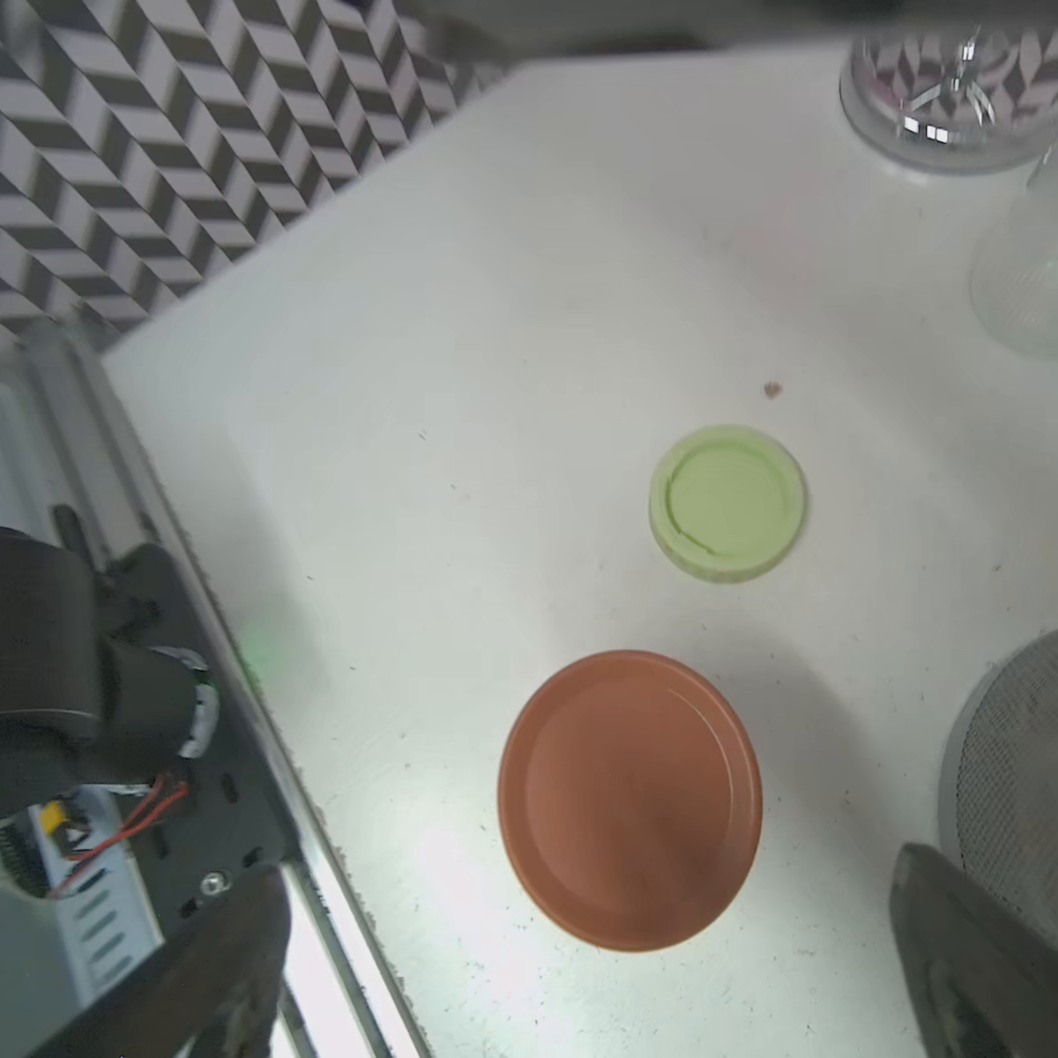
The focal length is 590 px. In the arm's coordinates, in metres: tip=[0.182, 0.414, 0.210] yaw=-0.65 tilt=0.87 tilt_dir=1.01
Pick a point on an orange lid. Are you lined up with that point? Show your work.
Orange lid: pixel (594, 806)
Where the gripper would land, going straight down: (594, 859)
Error right in the picture ≈ 0.001 m
Error up in the picture ≈ 0.014 m
Picture right, in the arm's axes = (cos(yaw), sin(yaw)) = (cos(-0.65), sin(-0.65)) = (0.796, -0.605)
Picture up, in the arm's axes = (-sin(yaw), cos(yaw)) = (0.605, 0.796)
Move = error right × picture right + error up × picture up = 0.001 × (0.796, -0.605) + 0.014 × (0.605, 0.796) = (0.009, 0.011) m
Target = tip + move = (0.182, 0.414) + (0.009, 0.011) = (0.191, 0.425) m
Length of the move = √(0.009² + 0.011²) = 0.014 m
Lined up (within 0.02 m)? 0.014 < 0.02, so yes
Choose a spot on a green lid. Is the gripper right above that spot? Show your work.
Green lid: pixel (730, 497)
Where the gripper would land, going straight down: (594, 859)
Error right in the picture ≈ 0.075 m
Error up in the picture ≈ 0.161 m
Picture right, in the arm's axes = (cos(yaw), sin(yaw)) = (cos(-0.65), sin(-0.65)) = (0.796, -0.605)
Picture up, in the arm's axes = (-sin(yaw), cos(yaw)) = (0.605, 0.796)
Move = error right × picture right + error up × picture up = 0.075 × (0.796, -0.605) + 0.161 × (0.605, 0.796) = (0.157, 0.083) m
Target = tip + move = (0.182, 0.414) + (0.157, 0.083) = (0.339, 0.497) m
Length of the move = √(0.157² + 0.083²) = 0.178 m
Lined up (within 0.02 m)? 0.178 ≥ 0.02, so no
